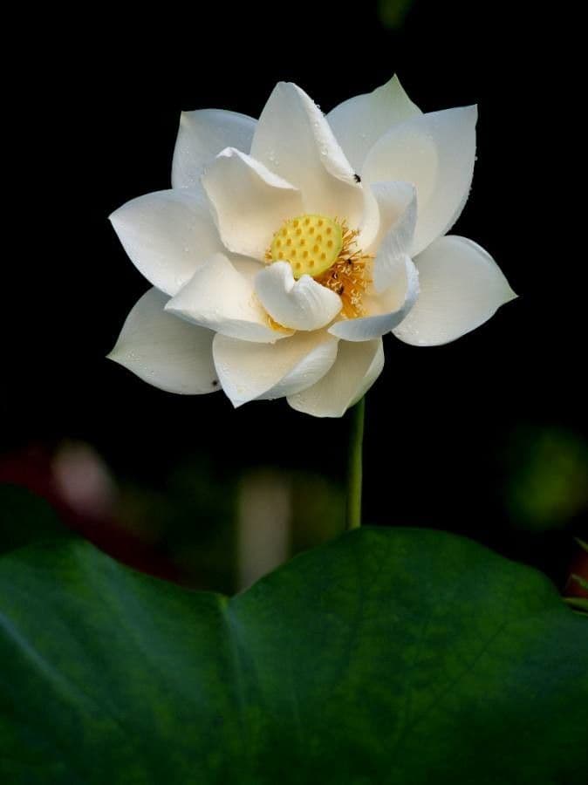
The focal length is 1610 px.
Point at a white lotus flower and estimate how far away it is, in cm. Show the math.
Location: (304, 249)
Endpoints: (112, 353), (472, 172)
Size in pixels = sqrt((472 - 112)^2 + (353 - 172)^2) = 403 px
Actual size ≈ 18.5 cm
Distance from the camera = focal length * actual size / size in pixels = 1610 * 18.5 / 403 = 73.9 cm
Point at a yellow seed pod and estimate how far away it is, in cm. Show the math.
Location: (307, 244)
Endpoints: (270, 252), (342, 237)
Size in pixels = sqrt((342 - 270)^2 + (252 - 237)^2) = 74 px
Actual size ≈ 3.4 cm
Distance from the camera = focal length * actual size / size in pixels = 1610 * 3.4 / 74 = 74.0 cm
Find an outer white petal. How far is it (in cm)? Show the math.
Location: (429, 166)
Endpoints: (422, 249), (433, 112)
Size in pixels = sqrt((433 - 422)^2 + (249 - 112)^2) = 137 px
Actual size ≈ 6.4 cm
Distance from the camera = focal length * actual size / size in pixels = 1610 * 6.4 / 137 = 75.2 cm
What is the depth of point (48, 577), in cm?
71.7
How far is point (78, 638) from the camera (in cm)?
70.4
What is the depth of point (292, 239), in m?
0.745
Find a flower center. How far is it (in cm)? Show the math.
Location: (324, 257)
Endpoints: (283, 222), (365, 291)
Size in pixels = sqrt((365 - 283)^2 + (291 - 222)^2) = 107 px
Actual size ≈ 4.9 cm
Distance from the camera = focal length * actual size / size in pixels = 1610 * 4.9 / 107 = 73.7 cm
